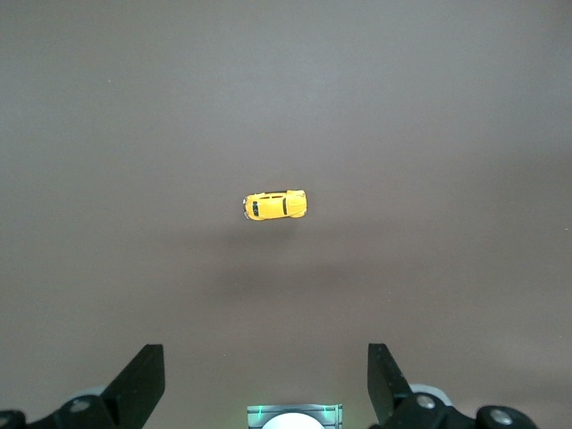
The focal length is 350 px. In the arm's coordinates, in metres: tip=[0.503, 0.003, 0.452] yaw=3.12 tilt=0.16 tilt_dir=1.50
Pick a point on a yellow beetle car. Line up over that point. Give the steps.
Yellow beetle car: pixel (277, 205)
Spot straight below the gripper: (284, 190)
Offset right in the picture ≈ -0.012 m
Offset up in the picture ≈ -0.018 m
Picture right, in the arm's axes = (cos(yaw), sin(yaw)) = (cos(3.12), sin(3.12)) = (-1.000, 0.022)
Picture up, in the arm's axes = (-sin(yaw), cos(yaw)) = (-0.022, -1.000)
Move = offset right × picture right + offset up × picture up = -0.012 × (-1.000, 0.022) + (-0.018) × (-0.022, -1.000) = (0.012, 0.018) m
New position = tip + move = (0.503, 0.003) + (0.012, 0.018) = (0.515, 0.021) m
Length of the move = √(0.012² + 0.018²) = 0.022 m
Lined up before moving (within 0.02 m)? 0.022 ≥ 0.02, so no
